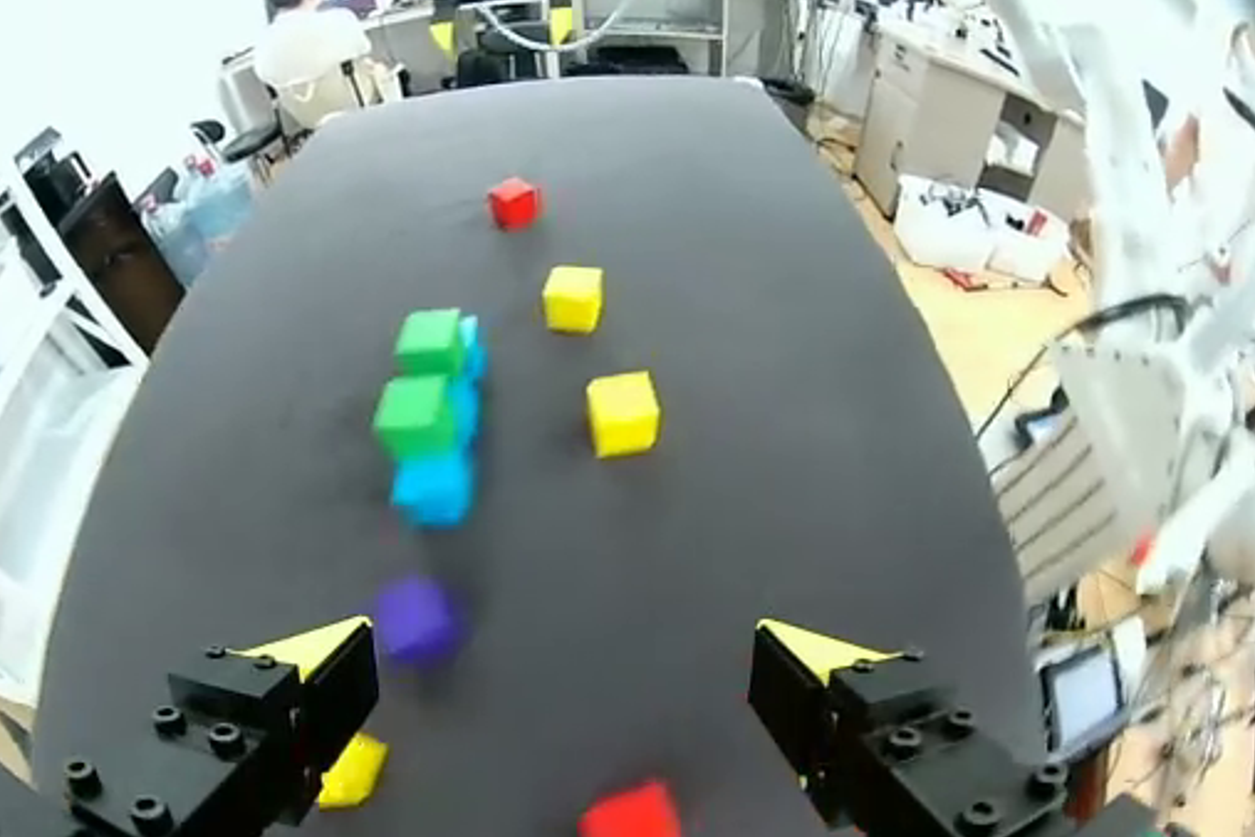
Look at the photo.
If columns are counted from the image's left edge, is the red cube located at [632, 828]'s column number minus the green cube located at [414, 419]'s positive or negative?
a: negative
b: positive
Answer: b
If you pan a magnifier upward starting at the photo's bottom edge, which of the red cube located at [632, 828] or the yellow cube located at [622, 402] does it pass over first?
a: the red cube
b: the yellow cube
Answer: a
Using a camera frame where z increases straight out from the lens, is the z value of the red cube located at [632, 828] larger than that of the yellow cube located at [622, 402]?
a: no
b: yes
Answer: a
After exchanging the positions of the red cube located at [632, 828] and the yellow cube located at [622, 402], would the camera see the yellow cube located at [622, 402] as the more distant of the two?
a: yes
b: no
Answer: b
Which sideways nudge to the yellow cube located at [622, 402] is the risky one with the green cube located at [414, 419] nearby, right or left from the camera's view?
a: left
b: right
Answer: a
